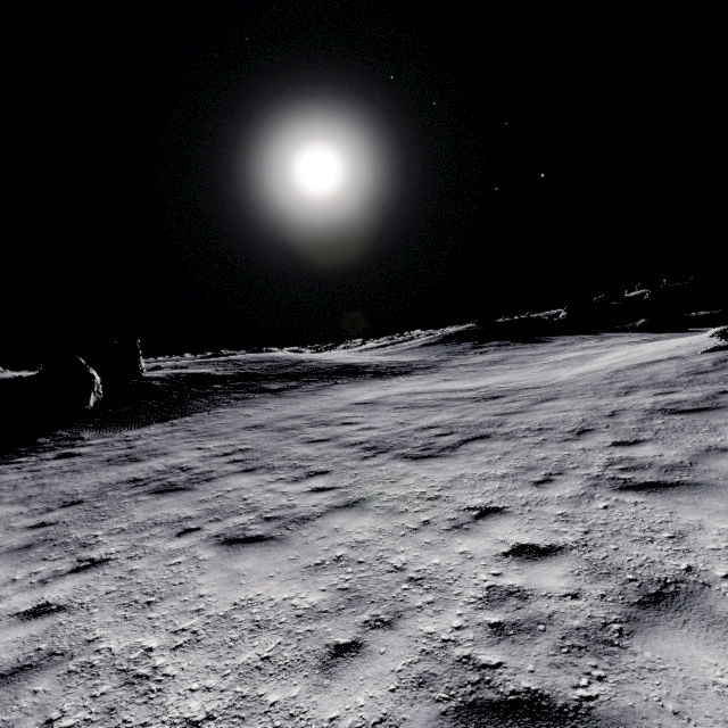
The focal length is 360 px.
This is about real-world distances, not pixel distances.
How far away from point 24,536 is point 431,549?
308 inches

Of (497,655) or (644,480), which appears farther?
(644,480)

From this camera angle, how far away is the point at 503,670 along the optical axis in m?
2.65

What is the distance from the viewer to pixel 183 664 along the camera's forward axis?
10.4ft

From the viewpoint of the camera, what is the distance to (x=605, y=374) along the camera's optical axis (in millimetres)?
13367

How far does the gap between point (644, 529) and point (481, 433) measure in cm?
507

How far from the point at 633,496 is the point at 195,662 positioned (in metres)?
5.43

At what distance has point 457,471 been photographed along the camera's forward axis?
22.7ft

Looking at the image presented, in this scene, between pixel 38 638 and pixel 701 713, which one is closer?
pixel 701 713

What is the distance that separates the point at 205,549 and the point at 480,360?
2379 cm

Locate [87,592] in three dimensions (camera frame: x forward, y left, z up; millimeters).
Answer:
(4629, 3522, -2900)

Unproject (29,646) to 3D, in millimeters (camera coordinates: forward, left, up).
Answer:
(3730, 3433, -2897)

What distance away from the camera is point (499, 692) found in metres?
2.49

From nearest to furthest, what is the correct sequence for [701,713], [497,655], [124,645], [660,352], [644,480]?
[701,713] < [497,655] < [124,645] < [644,480] < [660,352]

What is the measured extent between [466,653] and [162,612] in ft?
10.6

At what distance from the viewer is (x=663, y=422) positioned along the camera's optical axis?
24.4ft

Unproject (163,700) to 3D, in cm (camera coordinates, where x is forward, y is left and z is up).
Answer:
(284, 157, -262)

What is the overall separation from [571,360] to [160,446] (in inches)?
791

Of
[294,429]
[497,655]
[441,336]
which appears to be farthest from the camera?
[441,336]

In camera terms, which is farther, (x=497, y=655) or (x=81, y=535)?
(x=81, y=535)

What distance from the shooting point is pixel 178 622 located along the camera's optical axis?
375cm

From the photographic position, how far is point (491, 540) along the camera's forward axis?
4.37 meters

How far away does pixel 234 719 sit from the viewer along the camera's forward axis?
259 cm
